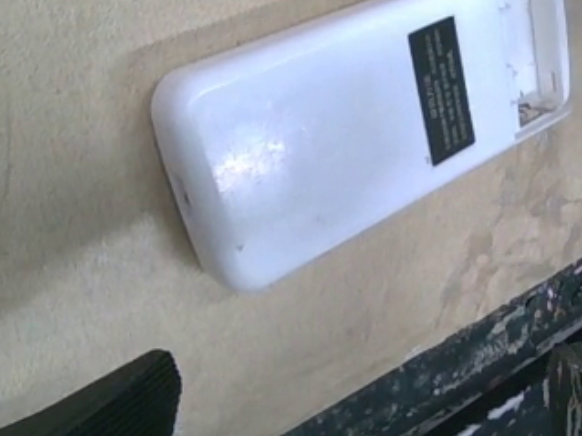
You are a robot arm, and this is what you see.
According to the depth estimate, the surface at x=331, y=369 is 0.23 metres from the camera.
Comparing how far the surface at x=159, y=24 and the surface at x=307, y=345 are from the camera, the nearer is the surface at x=159, y=24.
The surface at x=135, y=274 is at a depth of 0.19 metres.
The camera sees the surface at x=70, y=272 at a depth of 0.18 metres.
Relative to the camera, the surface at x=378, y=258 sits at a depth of 0.23 metres.
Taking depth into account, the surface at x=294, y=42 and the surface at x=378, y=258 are 0.08 metres apart.
